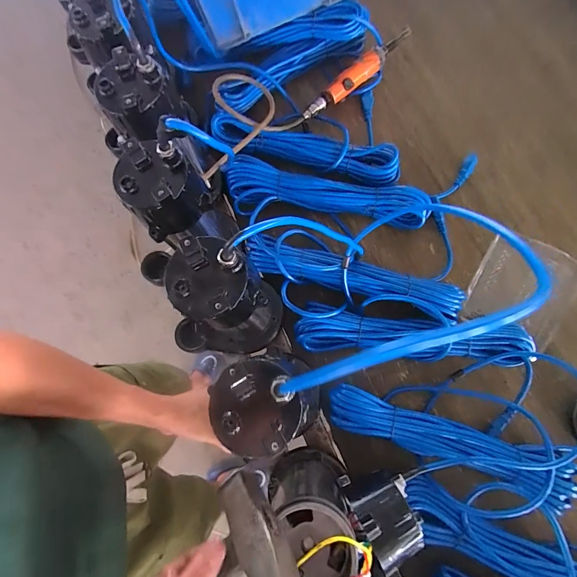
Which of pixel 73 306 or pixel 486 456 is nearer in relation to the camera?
pixel 486 456

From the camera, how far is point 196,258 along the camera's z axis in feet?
1.076

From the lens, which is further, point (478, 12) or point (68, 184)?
point (68, 184)

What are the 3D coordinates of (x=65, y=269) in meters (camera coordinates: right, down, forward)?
(-1.009, -0.084, 1.509)

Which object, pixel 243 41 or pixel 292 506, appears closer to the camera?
pixel 292 506

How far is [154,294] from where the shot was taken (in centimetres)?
139.5

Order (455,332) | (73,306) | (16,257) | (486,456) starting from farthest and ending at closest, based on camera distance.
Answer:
(16,257)
(73,306)
(486,456)
(455,332)

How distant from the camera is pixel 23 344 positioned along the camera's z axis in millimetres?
352

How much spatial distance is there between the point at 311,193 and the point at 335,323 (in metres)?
0.228

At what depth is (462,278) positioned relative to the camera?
57.6cm

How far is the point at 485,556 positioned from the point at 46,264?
1832 mm

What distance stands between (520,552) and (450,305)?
1.082 feet

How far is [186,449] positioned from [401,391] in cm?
113.5

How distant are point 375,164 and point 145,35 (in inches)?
15.28

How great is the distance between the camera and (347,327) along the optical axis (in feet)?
1.645

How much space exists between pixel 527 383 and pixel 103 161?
1.619 metres

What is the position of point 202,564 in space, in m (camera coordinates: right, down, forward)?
(-0.070, 0.226, 0.273)

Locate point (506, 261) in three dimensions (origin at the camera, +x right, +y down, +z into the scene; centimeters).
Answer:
(37.8, -4.6, 57.8)

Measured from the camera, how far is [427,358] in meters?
0.509

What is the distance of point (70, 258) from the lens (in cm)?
151.7

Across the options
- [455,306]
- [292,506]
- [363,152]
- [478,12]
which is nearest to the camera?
[292,506]

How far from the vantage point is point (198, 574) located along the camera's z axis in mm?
269

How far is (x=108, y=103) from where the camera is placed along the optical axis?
1.275 ft
